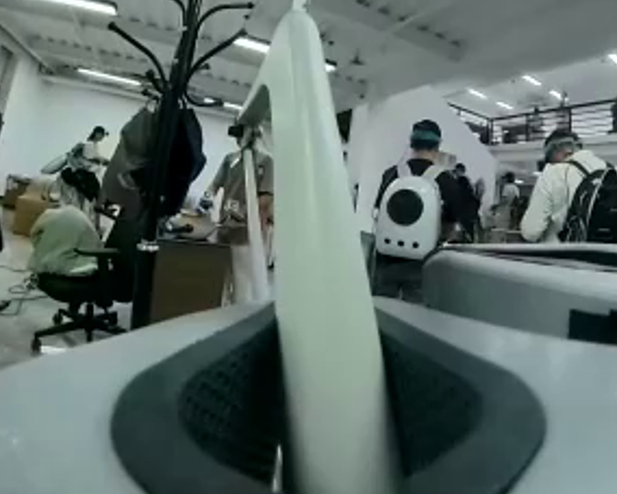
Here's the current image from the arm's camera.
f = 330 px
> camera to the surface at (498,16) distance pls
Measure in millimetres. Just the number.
2191
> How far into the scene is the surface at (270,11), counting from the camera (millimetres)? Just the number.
2778
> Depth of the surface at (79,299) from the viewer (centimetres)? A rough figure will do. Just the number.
178
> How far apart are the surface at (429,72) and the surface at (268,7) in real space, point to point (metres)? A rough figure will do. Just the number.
2.12
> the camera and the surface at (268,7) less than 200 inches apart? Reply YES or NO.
YES
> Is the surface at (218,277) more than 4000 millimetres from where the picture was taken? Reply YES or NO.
NO
